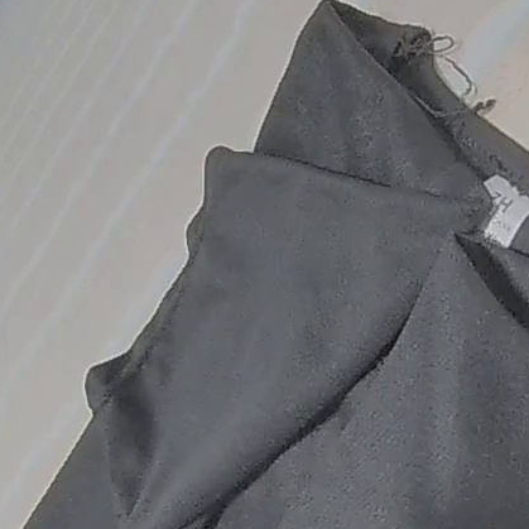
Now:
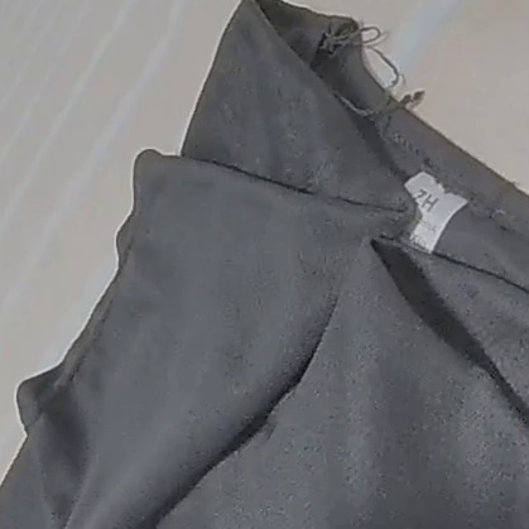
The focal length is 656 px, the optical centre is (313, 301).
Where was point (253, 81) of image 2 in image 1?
[329, 82]
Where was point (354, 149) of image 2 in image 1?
[432, 147]
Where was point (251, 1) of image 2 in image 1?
[327, 7]
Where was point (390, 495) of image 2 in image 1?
[474, 472]
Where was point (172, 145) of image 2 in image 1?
[244, 142]
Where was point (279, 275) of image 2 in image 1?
[360, 268]
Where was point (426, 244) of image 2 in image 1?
[502, 241]
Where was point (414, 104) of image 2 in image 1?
[487, 111]
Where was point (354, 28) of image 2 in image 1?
[426, 37]
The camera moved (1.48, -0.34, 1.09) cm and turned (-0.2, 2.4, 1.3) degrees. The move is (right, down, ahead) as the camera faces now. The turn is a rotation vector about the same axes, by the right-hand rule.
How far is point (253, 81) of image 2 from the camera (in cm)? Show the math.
Match in image 1: (329, 82)
Lens distortion: too large to triangulate
Depth by eye ≈ 20.4 cm
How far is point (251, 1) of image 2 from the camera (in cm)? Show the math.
Match in image 1: (327, 7)
Lens distortion: too large to triangulate
Depth by eye ≈ 20.4 cm
